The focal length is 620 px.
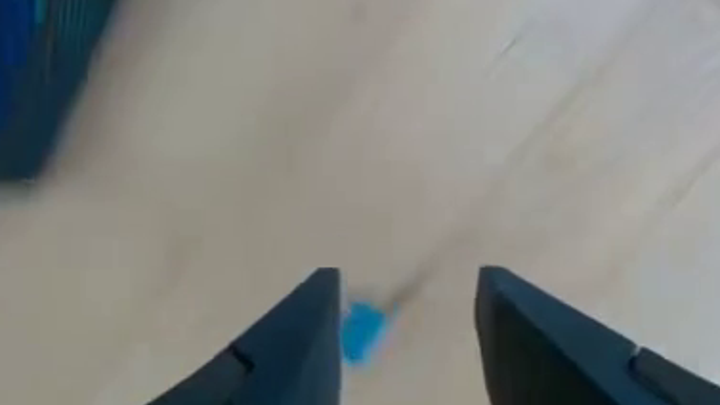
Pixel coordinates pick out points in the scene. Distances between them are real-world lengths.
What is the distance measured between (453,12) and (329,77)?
0.127ft

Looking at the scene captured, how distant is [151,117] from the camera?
0.531 feet

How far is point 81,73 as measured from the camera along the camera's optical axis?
0.512ft

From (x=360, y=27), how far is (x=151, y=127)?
0.062 metres

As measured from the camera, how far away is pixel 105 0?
15.4 centimetres

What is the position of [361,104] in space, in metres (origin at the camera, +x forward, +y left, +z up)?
(0.168, 0.000, 0.027)

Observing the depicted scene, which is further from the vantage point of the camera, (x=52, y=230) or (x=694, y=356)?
(x=694, y=356)

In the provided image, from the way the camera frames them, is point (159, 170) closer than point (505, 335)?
No

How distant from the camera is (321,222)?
0.556ft

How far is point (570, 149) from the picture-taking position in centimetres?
17.7

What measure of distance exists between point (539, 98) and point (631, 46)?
3.1cm

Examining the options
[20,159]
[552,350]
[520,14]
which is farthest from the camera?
[520,14]

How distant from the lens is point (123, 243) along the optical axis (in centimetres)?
16.3

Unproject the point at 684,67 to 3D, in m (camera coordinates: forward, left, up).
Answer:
(0.179, -0.093, 0.039)

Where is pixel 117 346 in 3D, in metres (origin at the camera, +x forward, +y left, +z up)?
(0.165, 0.066, -0.039)

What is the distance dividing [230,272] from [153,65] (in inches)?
2.31

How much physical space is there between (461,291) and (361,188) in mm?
41

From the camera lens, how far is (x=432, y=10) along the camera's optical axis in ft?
0.553

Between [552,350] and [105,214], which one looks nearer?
[552,350]

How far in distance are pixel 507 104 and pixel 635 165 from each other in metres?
0.042

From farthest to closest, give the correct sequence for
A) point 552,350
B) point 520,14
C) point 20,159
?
point 520,14, point 20,159, point 552,350

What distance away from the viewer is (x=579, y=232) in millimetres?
179

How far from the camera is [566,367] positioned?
7.2cm
